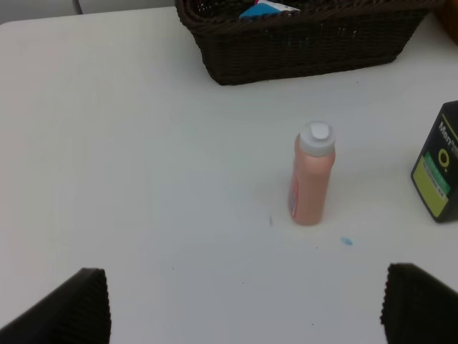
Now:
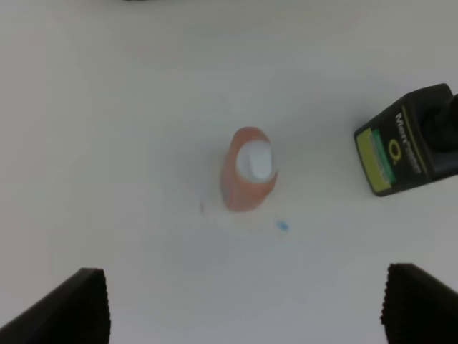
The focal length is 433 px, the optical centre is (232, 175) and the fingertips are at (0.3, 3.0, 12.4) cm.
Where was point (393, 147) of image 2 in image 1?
[442, 156]
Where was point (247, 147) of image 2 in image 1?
[309, 125]
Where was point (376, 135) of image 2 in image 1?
[427, 157]
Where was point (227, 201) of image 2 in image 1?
[293, 211]
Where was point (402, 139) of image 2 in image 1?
[447, 142]
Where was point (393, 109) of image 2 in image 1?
[436, 122]
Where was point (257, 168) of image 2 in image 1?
[316, 131]
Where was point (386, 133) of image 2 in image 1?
[434, 150]
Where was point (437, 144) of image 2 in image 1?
out of view
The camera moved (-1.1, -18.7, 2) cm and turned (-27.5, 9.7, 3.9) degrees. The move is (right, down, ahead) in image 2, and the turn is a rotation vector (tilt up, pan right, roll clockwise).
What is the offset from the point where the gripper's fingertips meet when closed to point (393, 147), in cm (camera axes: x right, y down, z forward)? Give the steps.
Same point in image 1: (442, 156)
Lens distortion: small
Corrected for the turn = (442, 156) rotated by (27.5, -9.7, -3.9) degrees = (372, -80)
Shift in y = -80 - 147 = -227 px
Pixels from centre = -80 - 175 = -255 px
Depth = (focal length · move down - pixels from centre · move ahead) / shift = (433 · (-18.7) - (-255) · 2) / (-227) = (-8097.1 - (-510)) / (-227) = -7587.1 / (-227) = 33.4 cm
Right of the camera = (x - centre x) · depth / focal length = (393 - 232) · 33.4 / 433 = 12.4 cm
Down from the camera = (y - centre y) · depth / focal length = (147 - 175) · 33.4 / 433 = -2.2 cm
Offset = (right, down, depth) - fingertips = (12.4, -2.2, 33.4) - (0.3, 3.0, 12.4) = (12.1, -5.2, 21.0) cm
Between the fingers? no
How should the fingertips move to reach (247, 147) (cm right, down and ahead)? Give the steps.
Same point in image 1: (309, 125)
Lens distortion: small
Corrected for the turn = (309, 125) rotated by (27.5, -9.7, -3.9) degrees = (229, -119)
Shift in y = -119 - 147 = -266 px
Pixels from centre = -119 - 175 = -294 px
Depth = (focal length · move down - pixels from centre · move ahead) / shift = (433 · (-18.7) - (-294) · 2) / (-266) = (-8097.1 - (-588)) / (-266) = -7509.1 / (-266) = 28.2 cm
Right of the camera = (x - centre x) · depth / focal length = (247 - 232) · 28.2 / 433 = 1.0 cm
Down from the camera = (y - centre y) · depth / focal length = (147 - 175) · 28.2 / 433 = -1.8 cm
Offset = (right, down, depth) - fingertips = (1.0, -1.8, 28.2) - (0.3, 3.0, 12.4) = (0.7, -4.8, 15.8) cm
Between the fingers? no
